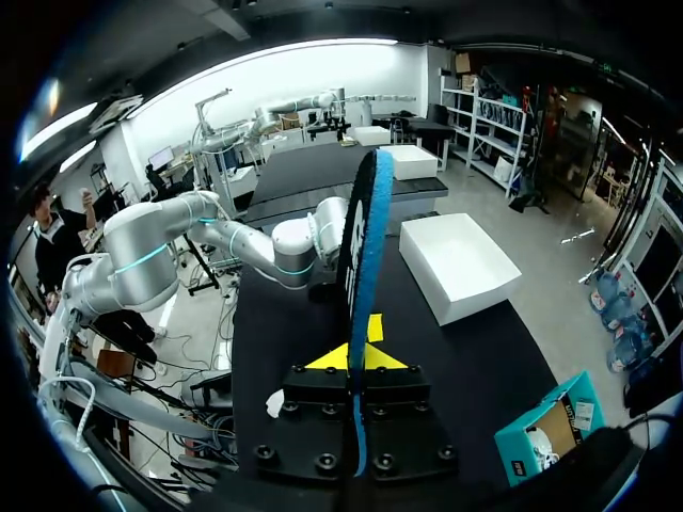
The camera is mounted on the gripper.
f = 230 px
**Please report the distance between the lens and the surface at x=438, y=392.**
~51 cm

**Please tell me the depth of the surface at x=225, y=396 as seen from the camera.**
~85 cm

**What's the range from the camera to the surface at x=525, y=275?**
~174 cm

**At what distance from the camera does the surface at x=509, y=158 appear?**
~278 cm

**Which is closer to where the photo was taken from, the surface at x=504, y=349 or the surface at x=491, y=114?**
the surface at x=504, y=349

**Report the depth value at the surface at x=457, y=388.**
~51 cm

